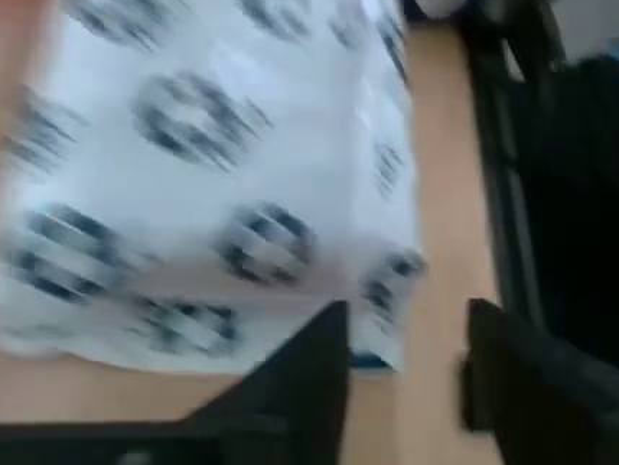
How far does the spot at pixel x=100, y=59 lie from the point of view of this shot? Measure in meters. -> 0.142 meters
What distance separates the spot at pixel x=388, y=217 from the spot at pixel x=28, y=49? Measure in meters. -> 0.146 meters
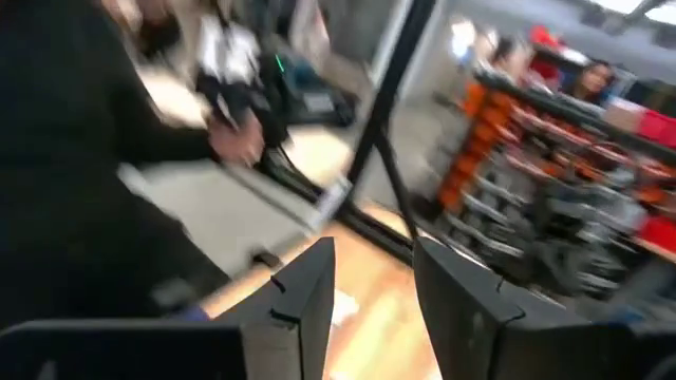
How far does the spot at pixel x=435, y=176 lie from the point of view of this shot? Measure in meters. -> 2.445 meters
What distance separates the spot at pixel x=435, y=176 from the spot at pixel x=603, y=174? Measure in meters. -> 0.976 meters
